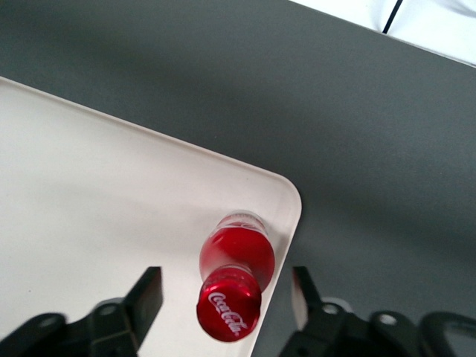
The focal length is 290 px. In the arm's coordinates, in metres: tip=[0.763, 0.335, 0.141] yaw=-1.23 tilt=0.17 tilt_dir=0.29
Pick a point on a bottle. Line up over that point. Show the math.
Bottle: pixel (236, 254)
Where the gripper would land: (223, 277)
Gap right in the picture: about 0.007 m
Gap up in the picture: about 0.006 m
Picture right, in the arm's axes = (cos(yaw), sin(yaw)) = (cos(-1.23), sin(-1.23)) = (0.334, -0.942)
Picture up, in the arm's axes = (-sin(yaw), cos(yaw)) = (0.942, 0.334)
Move = gap right * picture right + gap up * picture up = 0.007 * (0.334, -0.942) + 0.006 * (0.942, 0.334) = (0.008, -0.005) m
New position = tip + move = (0.763, 0.335) + (0.008, -0.005) = (0.771, 0.330) m
Length of the move = sqrt(0.008^2 + (-0.005)^2) = 0.009 m
Lined up to begin with (within 0.02 m)? 0.009 < 0.02, so yes
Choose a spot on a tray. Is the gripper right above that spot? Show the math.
Tray: pixel (108, 197)
Where the gripper would land: (223, 277)
Gap right in the picture: about -0.133 m
Gap up in the picture: about 0.042 m
Picture right, in the arm's axes = (cos(yaw), sin(yaw)) = (cos(-1.23), sin(-1.23)) = (0.334, -0.942)
Picture up, in the arm's axes = (-sin(yaw), cos(yaw)) = (0.942, 0.334)
Move = gap right * picture right + gap up * picture up = -0.133 * (0.334, -0.942) + 0.042 * (0.942, 0.334) = (-0.005, 0.139) m
New position = tip + move = (0.763, 0.335) + (-0.005, 0.139) = (0.758, 0.474) m
Length of the move = sqrt((-0.005)^2 + 0.139^2) = 0.139 m
Lined up (within 0.02 m)? 0.139 >= 0.02, so no
